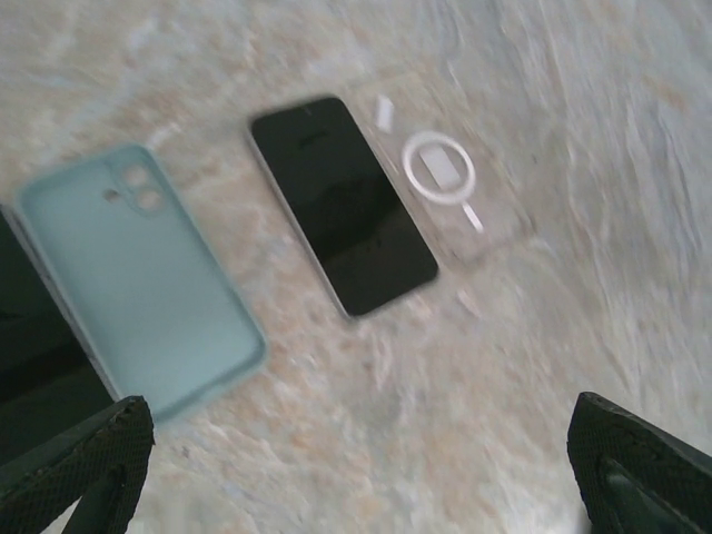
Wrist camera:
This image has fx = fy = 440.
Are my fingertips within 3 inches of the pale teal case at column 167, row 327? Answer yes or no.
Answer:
no
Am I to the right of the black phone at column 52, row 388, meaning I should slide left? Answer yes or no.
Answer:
yes
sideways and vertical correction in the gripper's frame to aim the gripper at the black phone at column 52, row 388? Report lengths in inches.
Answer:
5.6 inches left and 2.7 inches down
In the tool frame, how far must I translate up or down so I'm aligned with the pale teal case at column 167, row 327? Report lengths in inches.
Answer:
2.3 inches down
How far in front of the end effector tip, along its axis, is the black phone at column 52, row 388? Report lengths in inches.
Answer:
~3.2 inches
